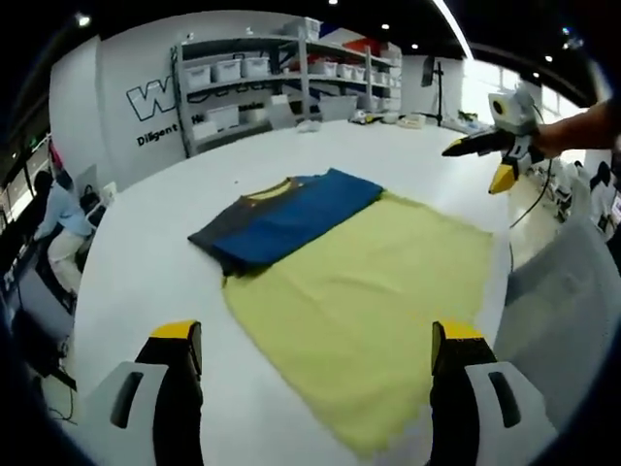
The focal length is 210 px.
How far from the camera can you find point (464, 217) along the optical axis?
322mm

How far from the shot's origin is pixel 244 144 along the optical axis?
898 mm

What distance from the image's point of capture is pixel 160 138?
5.695 feet

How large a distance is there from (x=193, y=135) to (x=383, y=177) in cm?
194.4

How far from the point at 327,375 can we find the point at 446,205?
14.98 inches

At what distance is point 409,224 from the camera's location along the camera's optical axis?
0.313 meters

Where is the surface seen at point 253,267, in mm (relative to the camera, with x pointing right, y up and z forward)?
(-79, -45, 256)

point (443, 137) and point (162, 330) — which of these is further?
point (443, 137)

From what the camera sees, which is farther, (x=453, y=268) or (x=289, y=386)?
(x=453, y=268)

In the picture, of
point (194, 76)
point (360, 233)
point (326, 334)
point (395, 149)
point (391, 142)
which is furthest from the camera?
point (194, 76)

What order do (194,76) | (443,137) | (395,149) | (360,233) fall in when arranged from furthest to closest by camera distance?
(194,76) → (443,137) → (395,149) → (360,233)

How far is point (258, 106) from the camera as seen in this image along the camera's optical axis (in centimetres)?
246.9

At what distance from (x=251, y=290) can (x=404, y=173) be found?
465 millimetres

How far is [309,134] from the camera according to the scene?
3.137 ft

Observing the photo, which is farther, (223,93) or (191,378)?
(223,93)

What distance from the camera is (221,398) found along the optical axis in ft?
0.410

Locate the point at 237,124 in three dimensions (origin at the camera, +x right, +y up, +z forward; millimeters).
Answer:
(-920, 1278, 2087)

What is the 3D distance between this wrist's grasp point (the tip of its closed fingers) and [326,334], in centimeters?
7.6

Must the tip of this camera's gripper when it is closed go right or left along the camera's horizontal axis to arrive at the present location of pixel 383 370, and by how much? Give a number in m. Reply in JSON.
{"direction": "right", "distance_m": 0.064}

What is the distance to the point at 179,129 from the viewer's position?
6.133ft

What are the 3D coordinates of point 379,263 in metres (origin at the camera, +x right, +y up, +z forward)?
(0.083, -0.039, 0.252)

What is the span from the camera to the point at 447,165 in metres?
0.566

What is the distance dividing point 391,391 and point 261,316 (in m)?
0.149

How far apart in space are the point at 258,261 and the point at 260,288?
0.115 feet

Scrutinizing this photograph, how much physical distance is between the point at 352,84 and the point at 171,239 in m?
4.119

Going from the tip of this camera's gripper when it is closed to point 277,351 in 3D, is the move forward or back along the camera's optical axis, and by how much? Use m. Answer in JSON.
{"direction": "forward", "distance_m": 0.044}

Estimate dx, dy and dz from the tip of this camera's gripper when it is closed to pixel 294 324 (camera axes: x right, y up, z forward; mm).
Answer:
(-18, -42, 68)
